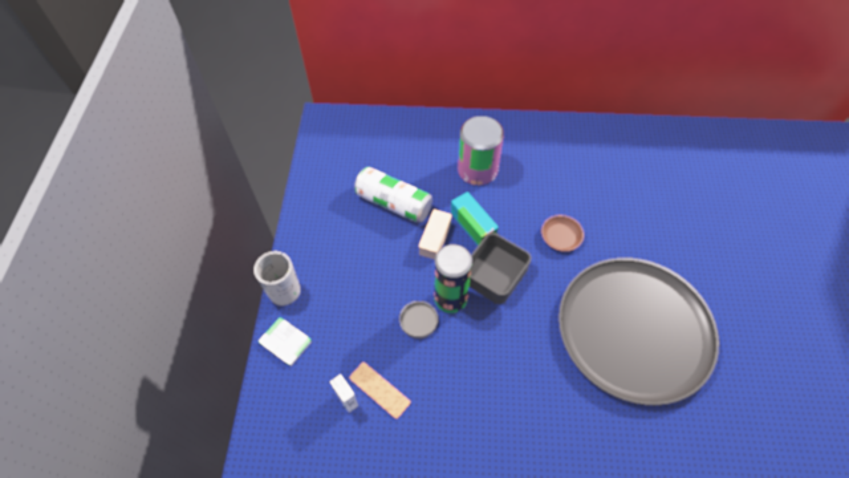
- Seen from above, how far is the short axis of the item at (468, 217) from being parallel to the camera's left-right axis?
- ~33 degrees
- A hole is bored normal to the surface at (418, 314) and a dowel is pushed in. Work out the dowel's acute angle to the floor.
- ~90 degrees
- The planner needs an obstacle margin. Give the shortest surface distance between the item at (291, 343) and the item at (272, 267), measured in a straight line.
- ~0.025 metres
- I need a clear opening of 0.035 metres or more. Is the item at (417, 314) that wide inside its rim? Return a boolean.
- True
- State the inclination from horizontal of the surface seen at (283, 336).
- ~0 degrees
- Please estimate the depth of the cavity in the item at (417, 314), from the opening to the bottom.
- ~0.010 metres
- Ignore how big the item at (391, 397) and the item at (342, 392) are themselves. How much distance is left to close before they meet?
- ~0.014 metres
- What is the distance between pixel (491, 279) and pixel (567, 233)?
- ~0.164 metres
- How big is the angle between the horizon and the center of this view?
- ~59 degrees
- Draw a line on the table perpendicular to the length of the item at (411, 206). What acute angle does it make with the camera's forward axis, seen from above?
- ~29 degrees
